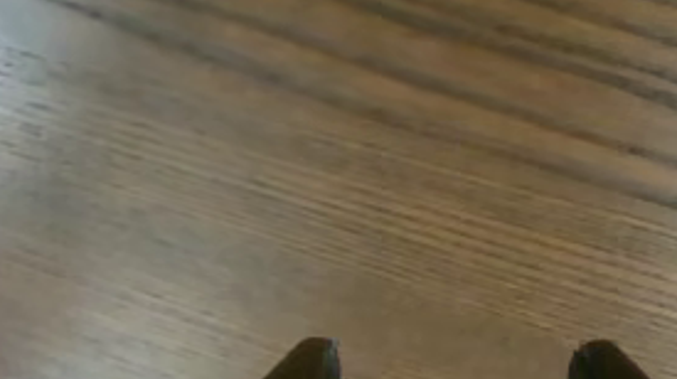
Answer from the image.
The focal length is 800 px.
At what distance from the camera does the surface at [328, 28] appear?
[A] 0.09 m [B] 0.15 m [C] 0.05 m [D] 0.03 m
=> B
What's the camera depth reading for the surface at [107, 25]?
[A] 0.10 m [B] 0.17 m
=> B
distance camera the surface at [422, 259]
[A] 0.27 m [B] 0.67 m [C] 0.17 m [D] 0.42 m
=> C
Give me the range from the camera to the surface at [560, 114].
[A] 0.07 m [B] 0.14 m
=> B
